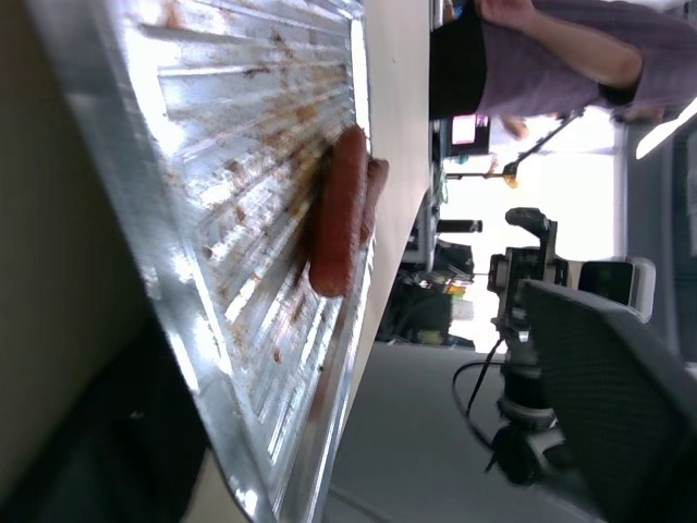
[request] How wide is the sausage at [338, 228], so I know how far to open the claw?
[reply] 15 millimetres
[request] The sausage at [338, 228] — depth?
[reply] 138 millimetres
